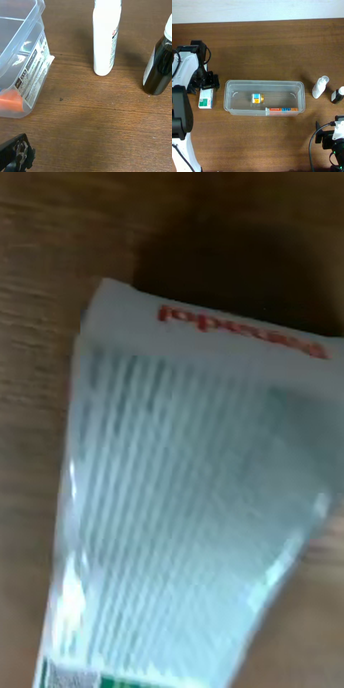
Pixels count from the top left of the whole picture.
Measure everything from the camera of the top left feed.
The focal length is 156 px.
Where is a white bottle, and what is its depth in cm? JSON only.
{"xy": [106, 35], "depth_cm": 18.3}
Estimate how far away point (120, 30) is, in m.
0.32
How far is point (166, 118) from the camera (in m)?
0.21
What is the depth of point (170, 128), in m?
0.20
